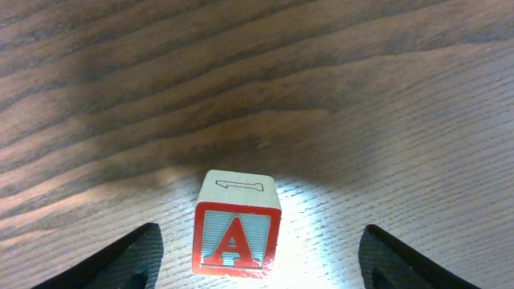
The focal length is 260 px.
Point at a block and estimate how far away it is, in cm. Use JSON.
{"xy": [238, 213], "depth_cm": 8.8}
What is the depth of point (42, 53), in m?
0.10
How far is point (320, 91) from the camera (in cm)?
11.1
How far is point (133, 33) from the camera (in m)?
0.10
